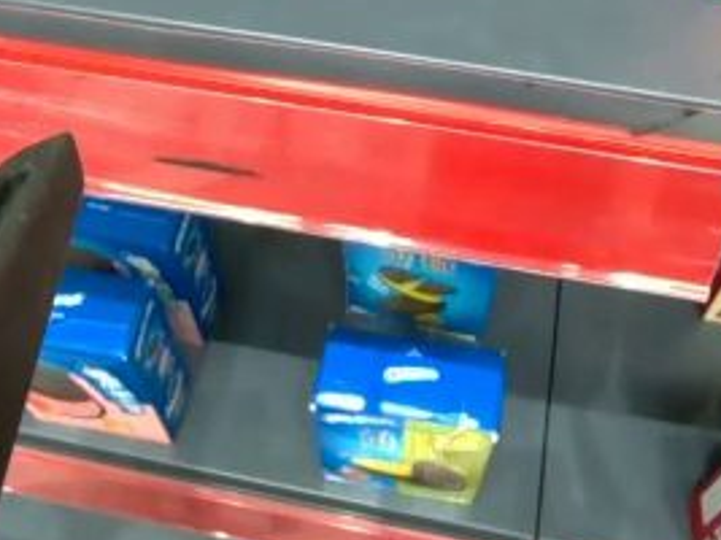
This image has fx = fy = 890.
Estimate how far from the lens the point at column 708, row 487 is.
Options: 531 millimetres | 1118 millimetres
531 millimetres
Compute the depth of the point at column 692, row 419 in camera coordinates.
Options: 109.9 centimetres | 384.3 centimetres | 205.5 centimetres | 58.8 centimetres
58.8 centimetres
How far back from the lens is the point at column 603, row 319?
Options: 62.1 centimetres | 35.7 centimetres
62.1 centimetres
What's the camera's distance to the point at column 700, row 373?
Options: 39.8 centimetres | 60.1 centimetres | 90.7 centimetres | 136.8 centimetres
60.1 centimetres
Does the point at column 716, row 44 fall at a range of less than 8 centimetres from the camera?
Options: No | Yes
No
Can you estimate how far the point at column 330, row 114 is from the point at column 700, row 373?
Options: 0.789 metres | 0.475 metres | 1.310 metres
0.475 metres
